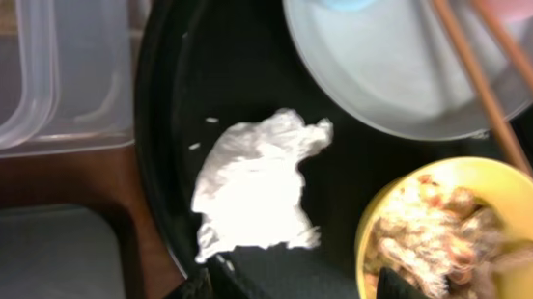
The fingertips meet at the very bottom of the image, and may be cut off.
Question: The yellow bowl at (531,287) closer than 10cm to the fingertips?
Answer: No

Question: What's the sideways correction so the jaws line up with the shallow black tray at (222,71)?
Answer: Left 4.7cm

Question: How far does the camera sit from the white napkin at (250,182)?
Answer: 17.4cm

Question: How much approach distance remains between the fingertips and the shallow black tray at (222,71)?
Answer: 13.8cm

